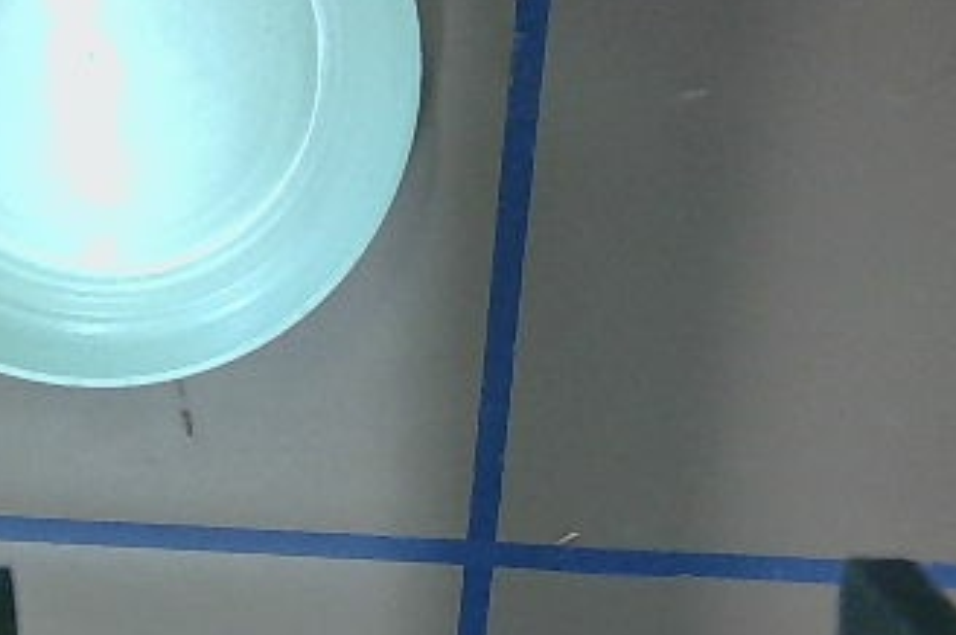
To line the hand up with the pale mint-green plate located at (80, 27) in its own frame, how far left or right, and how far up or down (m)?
0.090 m left; 0.055 m up.
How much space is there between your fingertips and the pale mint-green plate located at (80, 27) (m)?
Roughly 0.280 m.
